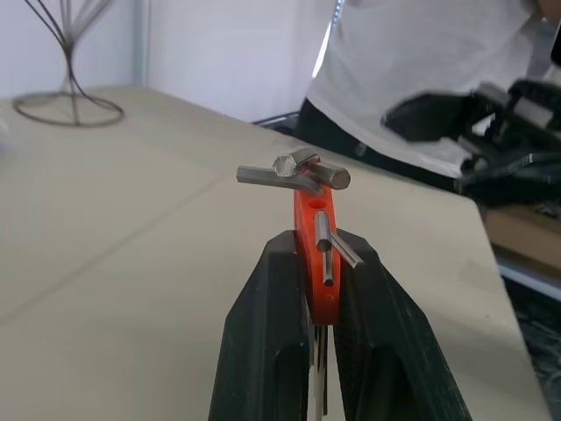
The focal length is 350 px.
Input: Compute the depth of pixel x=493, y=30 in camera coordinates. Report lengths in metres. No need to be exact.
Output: I'd say 0.58 metres.
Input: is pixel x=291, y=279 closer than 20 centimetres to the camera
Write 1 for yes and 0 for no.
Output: 1
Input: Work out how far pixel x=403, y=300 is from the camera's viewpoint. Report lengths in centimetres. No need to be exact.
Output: I'd say 7 centimetres.
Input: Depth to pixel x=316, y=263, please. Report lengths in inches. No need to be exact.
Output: Roughly 3 inches from the viewpoint.
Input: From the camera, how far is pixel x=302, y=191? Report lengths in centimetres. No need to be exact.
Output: It's about 9 centimetres away.
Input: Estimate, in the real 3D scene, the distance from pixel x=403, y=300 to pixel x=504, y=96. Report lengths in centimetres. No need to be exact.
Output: roughly 20 centimetres
